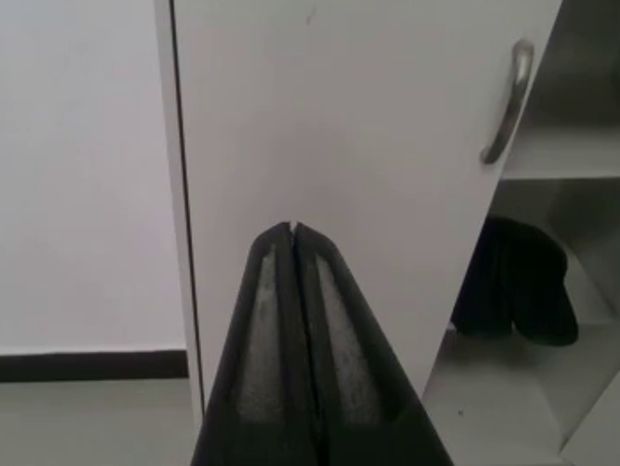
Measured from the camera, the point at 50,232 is eighty-five centimetres away.
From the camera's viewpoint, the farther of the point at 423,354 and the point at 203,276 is the point at 423,354.
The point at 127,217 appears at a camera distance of eighty-five centimetres.
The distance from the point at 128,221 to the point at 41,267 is seventeen centimetres.
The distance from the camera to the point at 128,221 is eighty-five centimetres.
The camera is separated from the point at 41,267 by eighty-nine centimetres.
